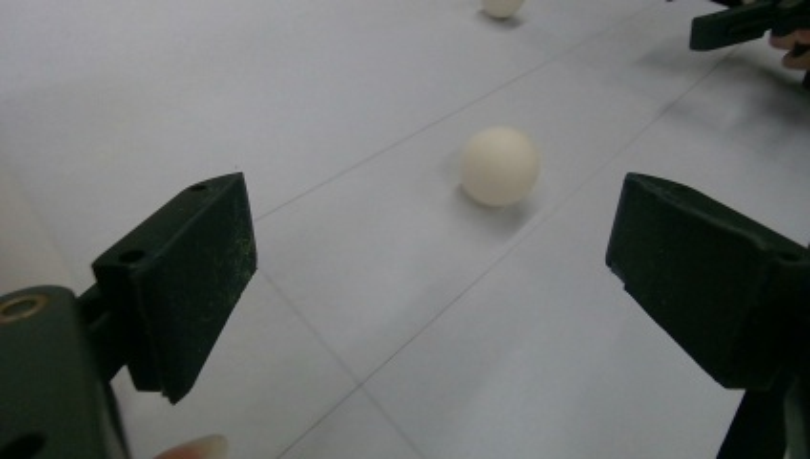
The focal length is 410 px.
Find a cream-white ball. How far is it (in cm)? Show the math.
Pixel: (499, 153)
Opposite edges: (461, 166), (539, 166)
Apparent size = 539 - 461 = 78 px
Physical size ≈ 3.8 cm
Depth = focal length * physical size / apparent size = 410 * 3.8 / 78 = 20.0 cm
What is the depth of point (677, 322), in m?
0.078
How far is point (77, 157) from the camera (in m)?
0.206
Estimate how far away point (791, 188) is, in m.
0.261
